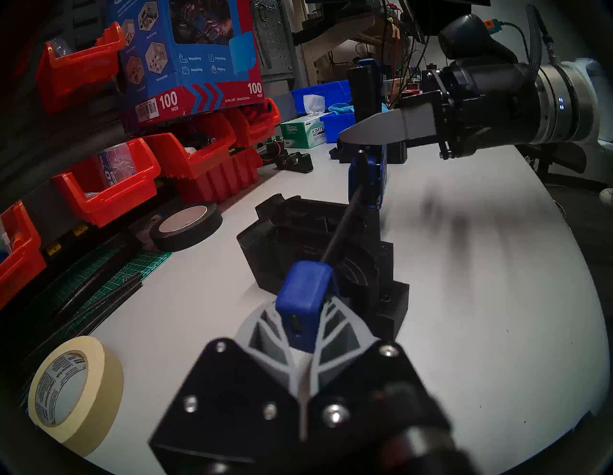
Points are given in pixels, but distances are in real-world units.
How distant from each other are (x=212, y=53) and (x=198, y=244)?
267mm

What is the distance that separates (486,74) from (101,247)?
609 mm

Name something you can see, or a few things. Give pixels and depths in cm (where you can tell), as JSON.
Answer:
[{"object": "masking tape roll", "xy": [76, 391]}, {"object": "black tape roll", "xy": [187, 225], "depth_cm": 32.7}]

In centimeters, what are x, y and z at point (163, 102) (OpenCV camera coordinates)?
(-18.6, -17.9, 27.1)

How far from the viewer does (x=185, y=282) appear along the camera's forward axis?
0.827 feet

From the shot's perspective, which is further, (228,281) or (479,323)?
(228,281)

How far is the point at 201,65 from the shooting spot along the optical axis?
269 millimetres

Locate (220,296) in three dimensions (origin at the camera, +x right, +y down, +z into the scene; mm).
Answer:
(-83, 56, 222)

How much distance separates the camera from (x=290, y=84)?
815 millimetres

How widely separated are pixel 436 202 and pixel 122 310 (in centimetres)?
39.4

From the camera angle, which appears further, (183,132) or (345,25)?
(345,25)

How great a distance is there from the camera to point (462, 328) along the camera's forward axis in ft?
0.471

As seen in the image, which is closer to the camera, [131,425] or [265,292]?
[131,425]

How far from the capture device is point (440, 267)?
19.3cm

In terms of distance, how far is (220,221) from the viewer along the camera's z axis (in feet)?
1.172

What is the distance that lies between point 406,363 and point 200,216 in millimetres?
335

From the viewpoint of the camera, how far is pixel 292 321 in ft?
0.347

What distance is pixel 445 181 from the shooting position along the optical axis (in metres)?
0.323
